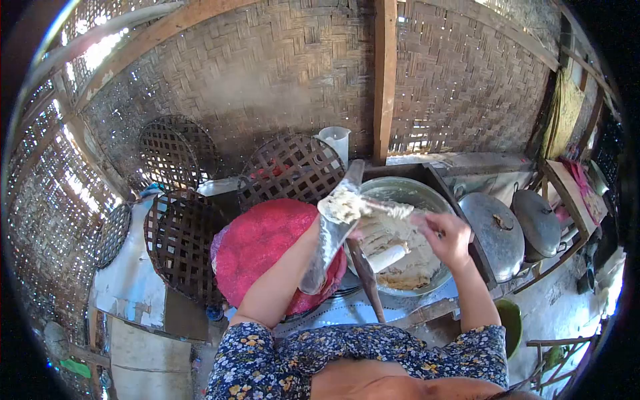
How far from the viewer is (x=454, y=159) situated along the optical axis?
0.877m

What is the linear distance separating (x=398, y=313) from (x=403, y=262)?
0.173 meters

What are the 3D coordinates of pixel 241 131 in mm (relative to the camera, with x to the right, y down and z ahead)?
(-307, -273, 726)

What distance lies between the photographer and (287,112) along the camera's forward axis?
0.692 meters

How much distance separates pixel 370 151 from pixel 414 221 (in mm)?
582

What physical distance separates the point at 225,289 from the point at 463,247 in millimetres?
544

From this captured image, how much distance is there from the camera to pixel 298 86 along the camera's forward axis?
1.987ft

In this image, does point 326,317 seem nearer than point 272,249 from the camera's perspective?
No

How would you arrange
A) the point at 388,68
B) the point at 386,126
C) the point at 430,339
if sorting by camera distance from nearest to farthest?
the point at 388,68 < the point at 386,126 < the point at 430,339

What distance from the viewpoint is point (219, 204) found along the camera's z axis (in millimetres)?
772

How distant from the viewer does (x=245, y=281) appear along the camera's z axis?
1.521 ft

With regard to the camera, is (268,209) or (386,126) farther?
(386,126)

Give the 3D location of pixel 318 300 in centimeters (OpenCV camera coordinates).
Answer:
(-0.3, 22.3, 42.3)

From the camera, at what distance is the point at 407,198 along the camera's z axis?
29.23 inches

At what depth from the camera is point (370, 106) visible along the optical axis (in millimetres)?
707

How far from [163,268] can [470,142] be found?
1.434 meters

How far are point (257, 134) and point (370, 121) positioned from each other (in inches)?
17.70

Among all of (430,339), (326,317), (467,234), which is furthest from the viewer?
(430,339)

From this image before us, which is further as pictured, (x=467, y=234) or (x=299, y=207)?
(x=299, y=207)

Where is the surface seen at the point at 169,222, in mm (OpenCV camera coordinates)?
(-477, 68, 519)

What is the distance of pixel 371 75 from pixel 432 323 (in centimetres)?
145.6

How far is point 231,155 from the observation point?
2.714 feet

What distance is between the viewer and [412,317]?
53.7 cm
